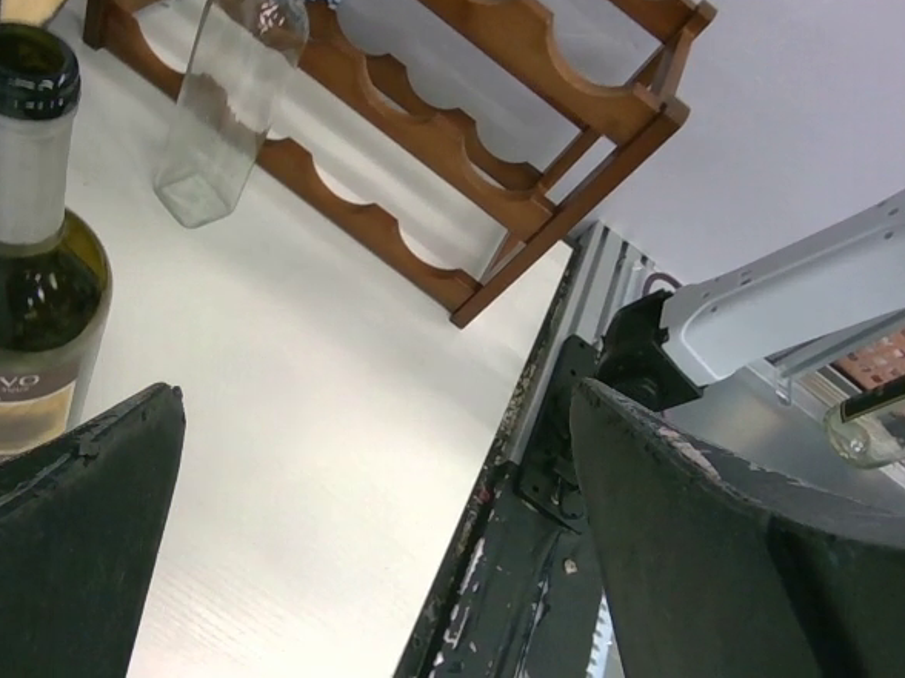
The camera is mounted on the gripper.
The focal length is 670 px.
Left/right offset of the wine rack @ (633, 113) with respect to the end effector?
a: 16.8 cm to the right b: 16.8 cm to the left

a

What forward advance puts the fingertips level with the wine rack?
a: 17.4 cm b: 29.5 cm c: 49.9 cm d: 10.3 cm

b

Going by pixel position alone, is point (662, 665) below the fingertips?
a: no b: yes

b

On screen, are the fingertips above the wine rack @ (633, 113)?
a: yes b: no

b

